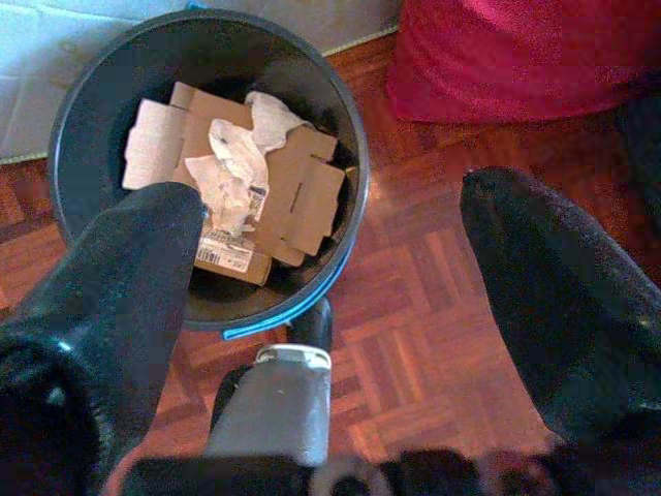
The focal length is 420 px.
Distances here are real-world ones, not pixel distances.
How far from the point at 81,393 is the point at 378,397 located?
0.64m

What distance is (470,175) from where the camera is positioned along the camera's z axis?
0.314ft

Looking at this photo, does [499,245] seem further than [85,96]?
No

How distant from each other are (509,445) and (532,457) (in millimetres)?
708

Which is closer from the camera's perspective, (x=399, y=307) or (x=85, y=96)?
(x=85, y=96)

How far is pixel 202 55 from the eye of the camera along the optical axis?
0.42 meters

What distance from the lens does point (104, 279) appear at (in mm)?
60

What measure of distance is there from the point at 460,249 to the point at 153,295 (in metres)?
0.62

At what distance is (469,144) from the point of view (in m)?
0.64

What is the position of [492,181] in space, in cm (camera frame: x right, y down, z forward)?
(3.4, -1.3, 8.6)

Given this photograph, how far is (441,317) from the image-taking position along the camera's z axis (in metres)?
0.64

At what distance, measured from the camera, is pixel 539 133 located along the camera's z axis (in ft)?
2.10

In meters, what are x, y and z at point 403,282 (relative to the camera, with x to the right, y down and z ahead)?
(0.117, 0.060, 0.642)

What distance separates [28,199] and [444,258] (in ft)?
2.19

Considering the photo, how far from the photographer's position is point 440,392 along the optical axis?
0.64m

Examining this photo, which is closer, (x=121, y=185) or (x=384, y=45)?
(x=121, y=185)

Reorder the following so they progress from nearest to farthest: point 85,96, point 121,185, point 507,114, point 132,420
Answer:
point 132,420 < point 85,96 < point 121,185 < point 507,114

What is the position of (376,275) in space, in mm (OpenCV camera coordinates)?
(76, 48, 642)

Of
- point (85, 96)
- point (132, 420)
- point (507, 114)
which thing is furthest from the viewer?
point (507, 114)

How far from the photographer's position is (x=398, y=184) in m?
0.64

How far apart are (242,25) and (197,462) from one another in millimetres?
399

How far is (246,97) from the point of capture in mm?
509

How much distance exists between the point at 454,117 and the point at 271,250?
0.33 m
